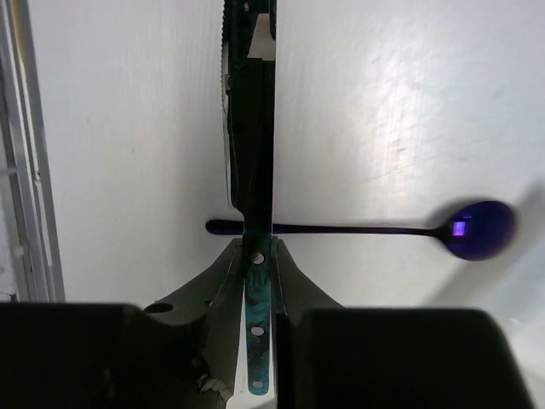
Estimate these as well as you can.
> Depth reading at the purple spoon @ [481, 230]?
204 millimeters
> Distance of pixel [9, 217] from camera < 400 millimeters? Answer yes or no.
yes
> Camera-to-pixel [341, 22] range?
197 millimeters
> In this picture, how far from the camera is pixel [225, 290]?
87 millimeters
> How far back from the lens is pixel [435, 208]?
217 millimeters
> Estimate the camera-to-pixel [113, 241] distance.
260 millimeters
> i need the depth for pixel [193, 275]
257 millimeters
